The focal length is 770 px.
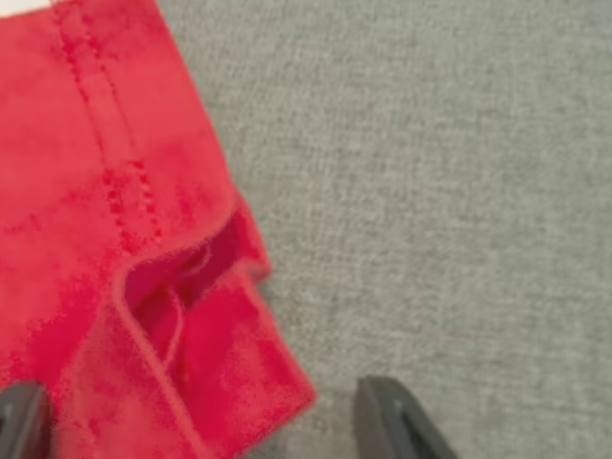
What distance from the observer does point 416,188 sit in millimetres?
132

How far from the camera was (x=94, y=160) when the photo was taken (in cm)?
12.1

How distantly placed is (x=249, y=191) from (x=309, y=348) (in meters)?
0.03

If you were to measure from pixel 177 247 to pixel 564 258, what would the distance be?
0.06 meters

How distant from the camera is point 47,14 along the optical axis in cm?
14.2

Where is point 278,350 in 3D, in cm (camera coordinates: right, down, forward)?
(-0.3, 1.5, 9.6)

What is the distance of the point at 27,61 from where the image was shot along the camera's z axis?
13.4 centimetres

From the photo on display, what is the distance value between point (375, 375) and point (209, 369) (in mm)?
23

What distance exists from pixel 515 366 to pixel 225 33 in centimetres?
9.2

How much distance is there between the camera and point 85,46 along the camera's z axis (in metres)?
0.14

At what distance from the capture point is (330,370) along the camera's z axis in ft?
0.34

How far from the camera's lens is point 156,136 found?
0.404 feet

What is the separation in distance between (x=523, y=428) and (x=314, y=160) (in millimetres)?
57

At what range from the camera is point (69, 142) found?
0.12 metres

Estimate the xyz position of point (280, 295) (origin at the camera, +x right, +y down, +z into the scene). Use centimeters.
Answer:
(-0.4, 1.0, 11.3)

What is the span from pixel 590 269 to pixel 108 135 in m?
0.08

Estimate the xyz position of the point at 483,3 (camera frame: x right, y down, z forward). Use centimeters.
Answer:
(3.6, -4.6, 17.7)

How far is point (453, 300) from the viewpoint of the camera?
4.55 inches
